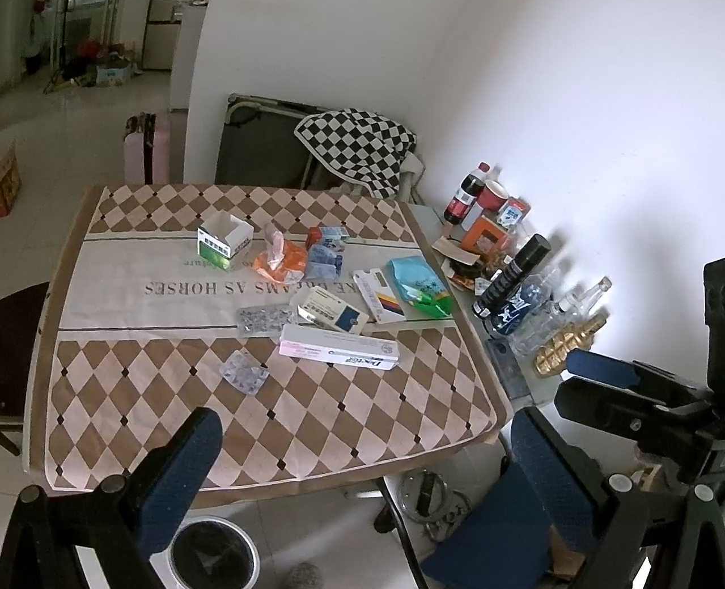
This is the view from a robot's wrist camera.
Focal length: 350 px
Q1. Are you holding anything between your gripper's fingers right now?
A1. No, nothing is held between my gripper's fingers.

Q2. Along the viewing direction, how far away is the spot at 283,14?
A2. 853 millimeters

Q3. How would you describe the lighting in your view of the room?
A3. Soft, rather dim indoor light.

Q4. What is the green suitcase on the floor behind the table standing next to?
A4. The suitcase is pink, not green; it's by a wall.

